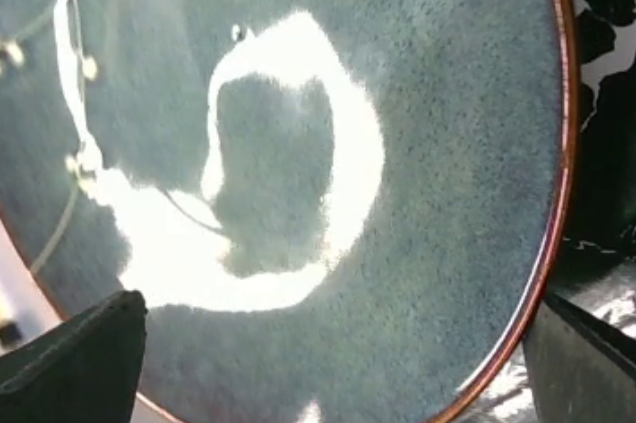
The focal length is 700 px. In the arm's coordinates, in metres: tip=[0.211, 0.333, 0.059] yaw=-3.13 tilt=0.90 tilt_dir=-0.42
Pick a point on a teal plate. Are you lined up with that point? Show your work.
Teal plate: pixel (253, 13)
Where the gripper would land if it went straight down: (428, 251)
Offset right in the image ≈ -0.063 m
Offset up in the image ≈ 0.045 m
Image right, in the arm's axes = (cos(yaw), sin(yaw)) = (cos(-3.13), sin(-3.13)) = (-1.000, -0.012)
Image up, in the arm's axes = (-sin(yaw), cos(yaw)) = (0.012, -1.000)
Move = offset right · image right + offset up · image up = -0.063 · (-1.000, -0.012) + 0.045 · (0.012, -1.000) = (0.064, -0.044) m
Target = tip + move = (0.211, 0.333) + (0.064, -0.044) = (0.275, 0.289) m
Length of the move = √(0.064² + (-0.044)²) = 0.078 m
Lined up (within 0.02 m)? 0.078 ≥ 0.02, so no
